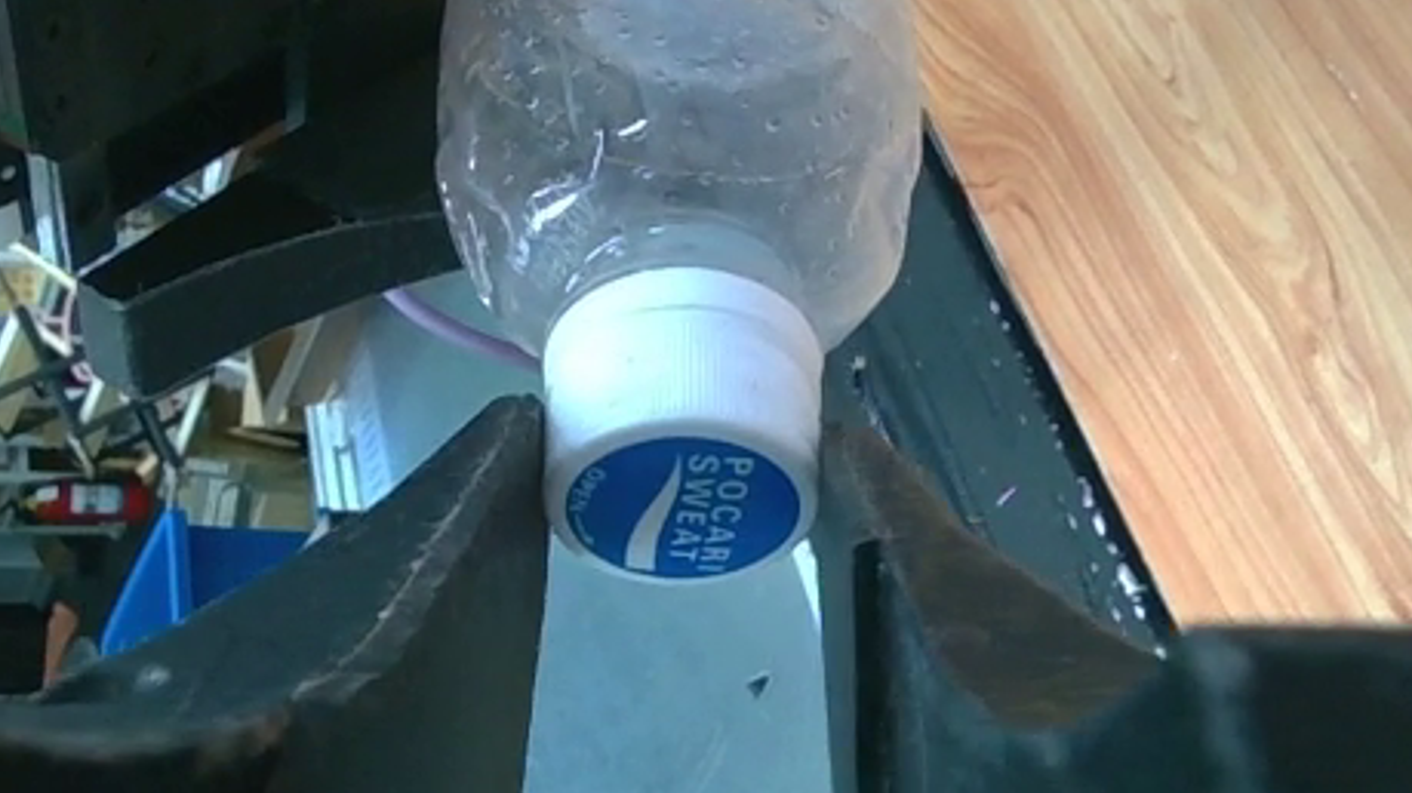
The physical width of the white cap near x=681, y=355 comes out to 3 centimeters.
The distance between the camera and the bottle near x=681, y=78 comes out to 16 centimeters.
